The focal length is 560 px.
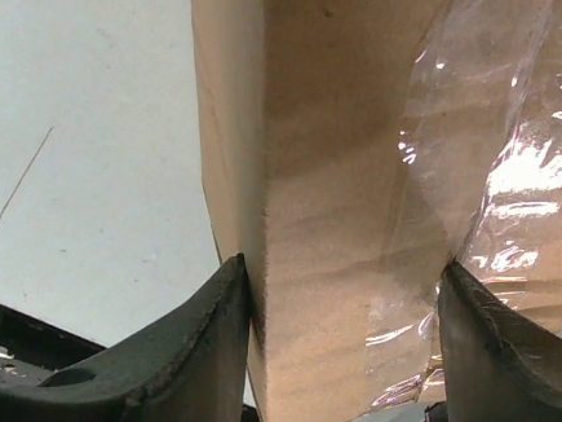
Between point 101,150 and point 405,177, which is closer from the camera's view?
point 405,177

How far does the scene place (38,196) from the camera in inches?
8.53

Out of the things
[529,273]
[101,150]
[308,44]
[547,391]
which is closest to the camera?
[547,391]

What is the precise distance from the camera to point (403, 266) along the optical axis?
12.4 cm

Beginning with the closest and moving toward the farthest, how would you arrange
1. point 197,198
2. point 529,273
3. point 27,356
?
point 529,273, point 197,198, point 27,356

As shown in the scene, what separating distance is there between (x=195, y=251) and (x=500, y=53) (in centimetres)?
19.5

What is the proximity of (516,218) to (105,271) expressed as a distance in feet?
0.61

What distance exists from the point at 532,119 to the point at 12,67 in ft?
0.52

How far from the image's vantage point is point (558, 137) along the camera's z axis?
0.11 meters

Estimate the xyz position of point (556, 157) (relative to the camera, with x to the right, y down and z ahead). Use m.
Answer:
(0.059, -0.012, 0.113)

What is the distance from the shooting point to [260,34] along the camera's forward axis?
0.08m

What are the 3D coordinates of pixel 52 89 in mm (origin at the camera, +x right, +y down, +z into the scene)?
(-74, -40, 193)

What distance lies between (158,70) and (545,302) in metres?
0.15

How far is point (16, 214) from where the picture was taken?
0.22m

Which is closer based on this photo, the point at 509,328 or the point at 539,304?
the point at 509,328

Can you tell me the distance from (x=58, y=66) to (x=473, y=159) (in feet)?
0.46

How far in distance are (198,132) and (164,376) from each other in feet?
0.51

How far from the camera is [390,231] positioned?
0.378 ft

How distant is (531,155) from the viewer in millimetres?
111

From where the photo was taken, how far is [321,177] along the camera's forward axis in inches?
3.99

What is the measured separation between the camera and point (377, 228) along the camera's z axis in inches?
4.47

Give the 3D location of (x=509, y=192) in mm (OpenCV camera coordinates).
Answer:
(50, -4, 116)

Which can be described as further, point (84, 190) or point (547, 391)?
point (84, 190)
